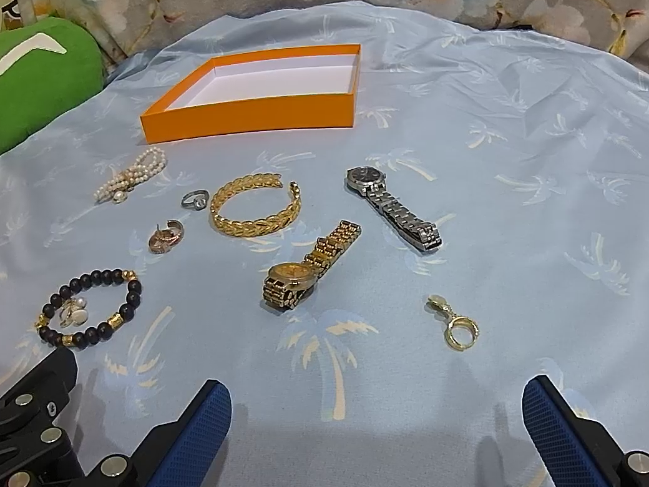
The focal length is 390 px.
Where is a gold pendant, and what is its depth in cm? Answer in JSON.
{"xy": [455, 324], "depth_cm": 16.8}
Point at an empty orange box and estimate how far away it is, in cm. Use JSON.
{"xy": [251, 117], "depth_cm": 30.3}
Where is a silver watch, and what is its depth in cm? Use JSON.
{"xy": [395, 207], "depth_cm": 22.0}
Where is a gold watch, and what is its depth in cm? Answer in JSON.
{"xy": [307, 266], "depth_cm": 18.3}
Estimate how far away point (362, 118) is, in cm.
33.0
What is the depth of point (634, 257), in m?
0.201
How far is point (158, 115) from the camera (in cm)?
29.4
